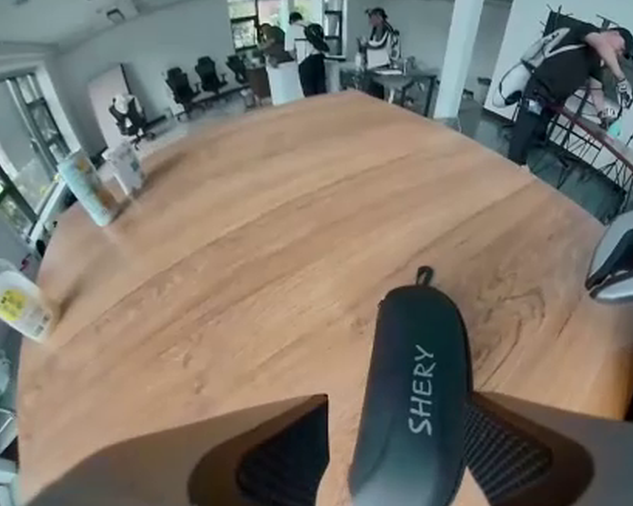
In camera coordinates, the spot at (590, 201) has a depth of 1.037 metres.
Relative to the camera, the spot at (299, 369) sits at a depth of 0.190 metres.
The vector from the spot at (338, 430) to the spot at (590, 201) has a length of 2.342 metres.
